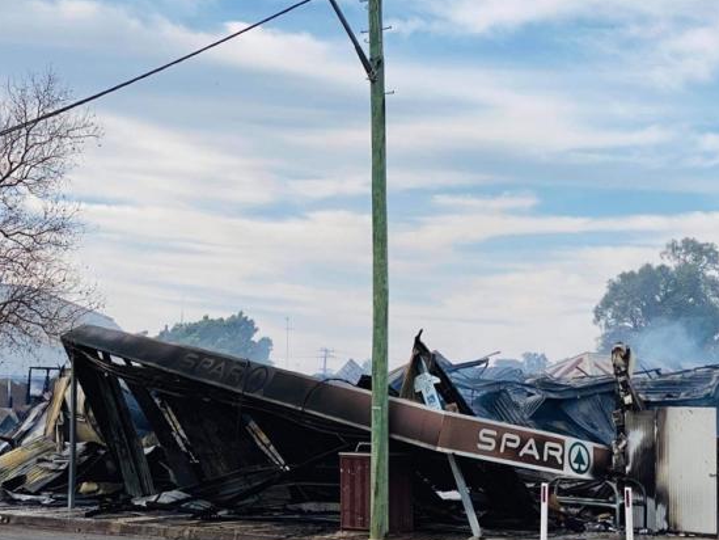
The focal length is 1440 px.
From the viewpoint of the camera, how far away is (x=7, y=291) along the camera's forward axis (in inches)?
1203

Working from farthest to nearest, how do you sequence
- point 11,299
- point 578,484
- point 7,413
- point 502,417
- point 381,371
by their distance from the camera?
point 7,413, point 502,417, point 11,299, point 578,484, point 381,371

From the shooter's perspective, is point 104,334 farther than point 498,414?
No

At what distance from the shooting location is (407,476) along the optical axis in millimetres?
22000

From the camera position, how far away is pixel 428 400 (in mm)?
22893

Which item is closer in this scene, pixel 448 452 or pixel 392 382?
pixel 448 452

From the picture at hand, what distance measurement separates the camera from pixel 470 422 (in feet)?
68.4

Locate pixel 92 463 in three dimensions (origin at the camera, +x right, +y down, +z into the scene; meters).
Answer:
(-5.35, 3.87, 28.80)

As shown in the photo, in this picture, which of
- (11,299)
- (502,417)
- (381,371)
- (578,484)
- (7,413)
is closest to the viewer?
(381,371)

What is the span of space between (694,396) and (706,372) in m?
3.55

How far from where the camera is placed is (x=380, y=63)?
21.0 m

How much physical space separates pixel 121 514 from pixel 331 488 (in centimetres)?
370

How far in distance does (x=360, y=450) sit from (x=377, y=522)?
2321mm

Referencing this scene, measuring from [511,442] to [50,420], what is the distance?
15.9 meters

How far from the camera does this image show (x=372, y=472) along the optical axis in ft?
68.6

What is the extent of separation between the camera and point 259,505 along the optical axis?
24963 millimetres

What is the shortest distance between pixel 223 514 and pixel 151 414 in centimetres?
267

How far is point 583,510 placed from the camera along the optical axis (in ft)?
77.7

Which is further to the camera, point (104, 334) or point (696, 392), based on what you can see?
point (696, 392)

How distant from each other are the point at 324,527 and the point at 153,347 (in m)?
4.39

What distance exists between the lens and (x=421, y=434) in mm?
21223

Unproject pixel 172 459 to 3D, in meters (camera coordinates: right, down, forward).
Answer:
(-3.38, 3.42, 26.02)

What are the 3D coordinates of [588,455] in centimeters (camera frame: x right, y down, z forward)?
(331, 268, 2096)
